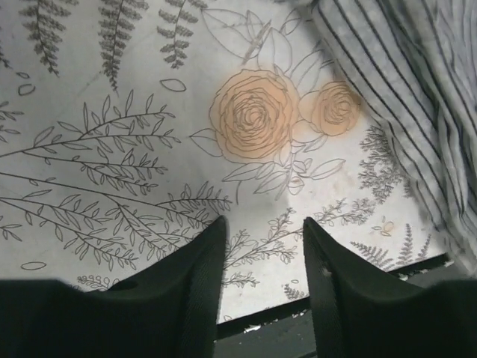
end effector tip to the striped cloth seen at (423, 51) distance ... 10.5 cm
